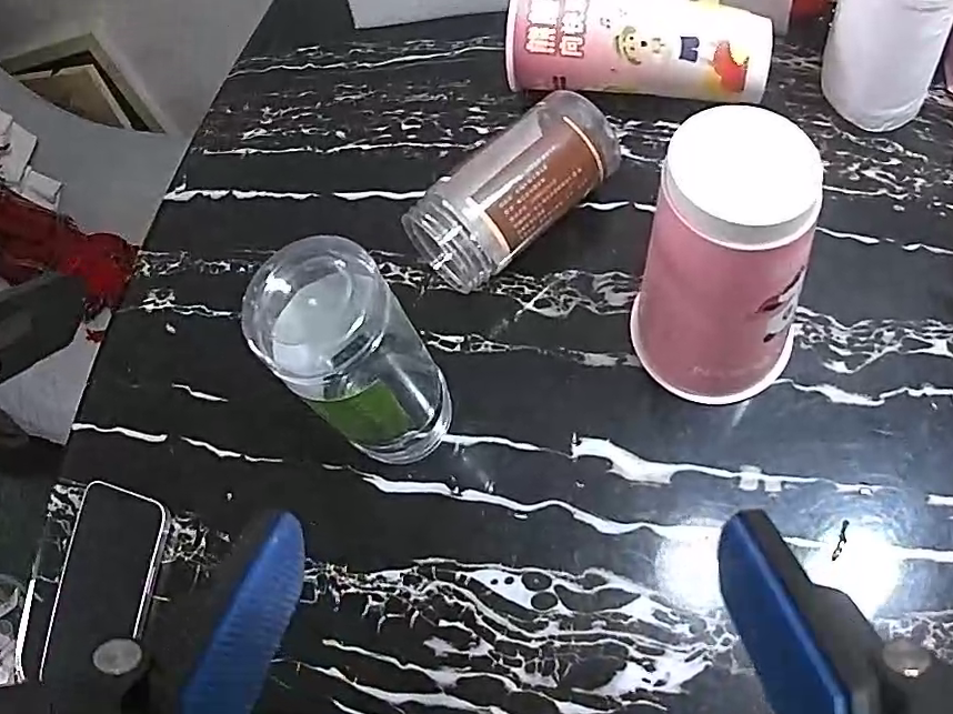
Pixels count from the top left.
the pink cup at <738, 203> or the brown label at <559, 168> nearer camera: the pink cup
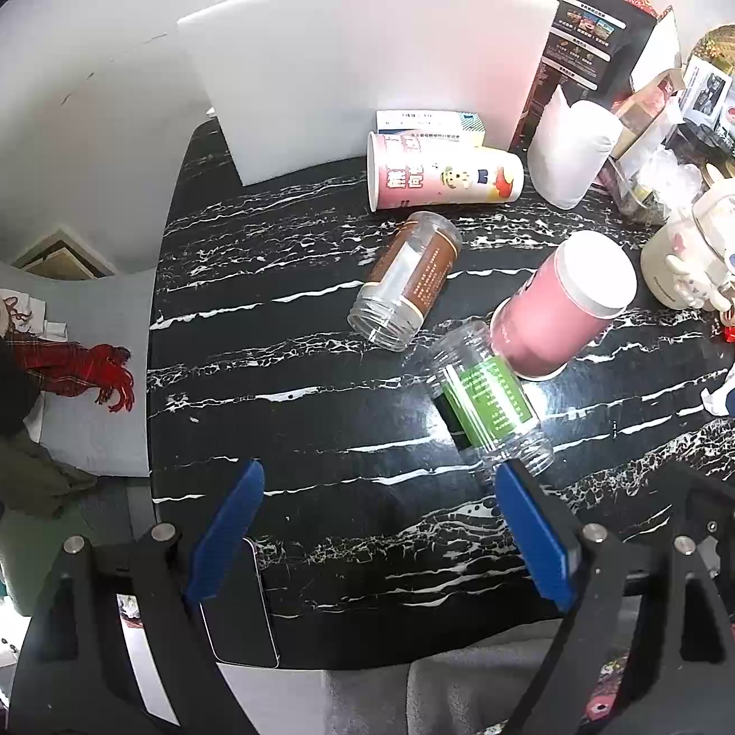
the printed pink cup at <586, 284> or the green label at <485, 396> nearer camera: the printed pink cup
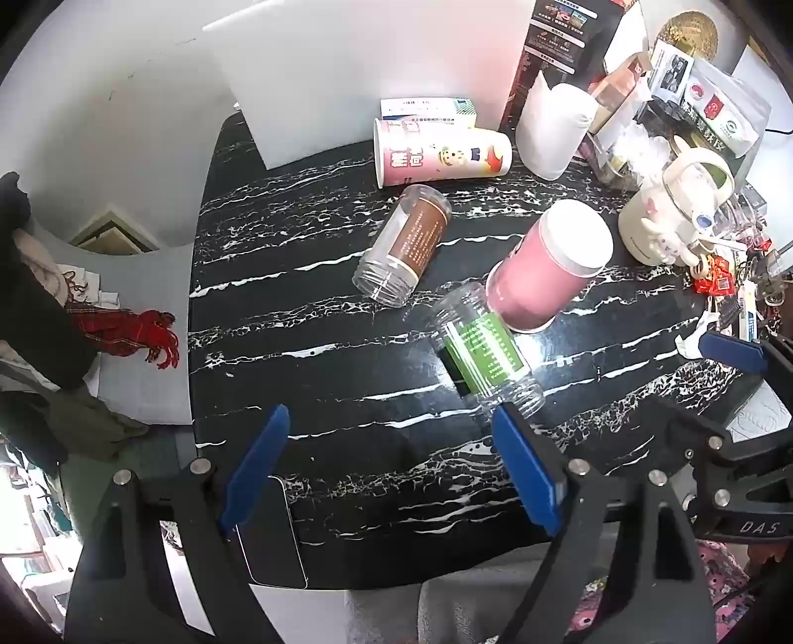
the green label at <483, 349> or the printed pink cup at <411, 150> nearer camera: the green label
